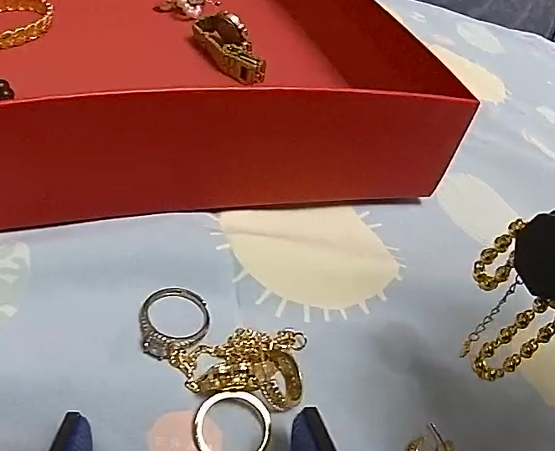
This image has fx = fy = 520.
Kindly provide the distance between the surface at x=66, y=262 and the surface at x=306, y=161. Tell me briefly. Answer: Around 8.5 centimeters.
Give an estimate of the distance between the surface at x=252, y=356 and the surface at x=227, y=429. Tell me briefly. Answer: Approximately 2.4 centimeters.
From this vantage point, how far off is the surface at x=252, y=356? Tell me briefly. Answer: It's 14.5 centimeters away.
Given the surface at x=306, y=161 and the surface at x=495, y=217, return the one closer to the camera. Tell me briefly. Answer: That's the surface at x=306, y=161.
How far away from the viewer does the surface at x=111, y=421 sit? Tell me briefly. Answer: Its depth is about 12.1 centimeters.
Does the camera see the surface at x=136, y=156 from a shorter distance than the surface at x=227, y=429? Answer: Nope
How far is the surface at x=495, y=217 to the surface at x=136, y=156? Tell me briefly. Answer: Just about 16.3 centimeters.
